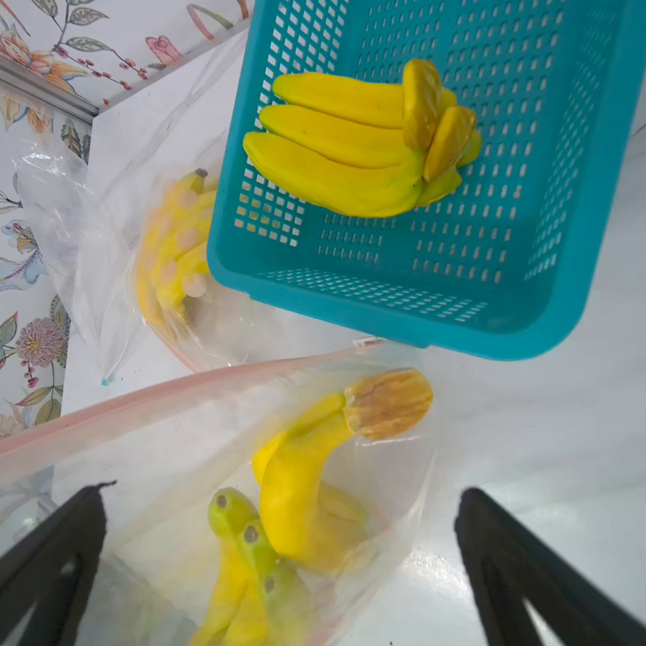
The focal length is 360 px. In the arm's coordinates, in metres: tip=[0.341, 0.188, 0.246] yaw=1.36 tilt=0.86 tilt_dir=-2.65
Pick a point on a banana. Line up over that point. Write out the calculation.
Banana: pixel (355, 191)
Going straight down, the gripper lands at: (463, 421)
Offset right in the image ≈ -0.050 m
Offset up in the image ≈ 0.160 m
Image right, in the arm's axes = (cos(yaw), sin(yaw)) = (cos(1.36), sin(1.36)) = (0.209, 0.978)
Image up, in the arm's axes = (-sin(yaw), cos(yaw)) = (-0.978, 0.209)
Move = offset right × image right + offset up × image up = -0.050 × (0.209, 0.978) + 0.160 × (-0.978, 0.209) = (-0.167, -0.015) m
Target = tip + move = (0.341, 0.188) + (-0.167, -0.015) = (0.174, 0.173) m
Distance to move = √((-0.167)² + (-0.015)²) = 0.168 m
Already lined up (within 0.02 m)? 0.168 ≥ 0.02, so no
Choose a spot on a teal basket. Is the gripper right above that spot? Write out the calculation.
Teal basket: pixel (470, 274)
Going straight down, the gripper lands at: (463, 421)
Offset right in the image ≈ 0.013 m
Offset up in the image ≈ 0.107 m
Image right, in the arm's axes = (cos(yaw), sin(yaw)) = (cos(1.36), sin(1.36)) = (0.209, 0.978)
Image up, in the arm's axes = (-sin(yaw), cos(yaw)) = (-0.978, 0.209)
Move = offset right × image right + offset up × image up = 0.013 × (0.209, 0.978) + 0.107 × (-0.978, 0.209) = (-0.102, 0.035) m
Target = tip + move = (0.341, 0.188) + (-0.102, 0.035) = (0.239, 0.223) m
Distance to move = √((-0.102)² + 0.035²) = 0.108 m
Lined up (within 0.02 m)? 0.108 ≥ 0.02, so no
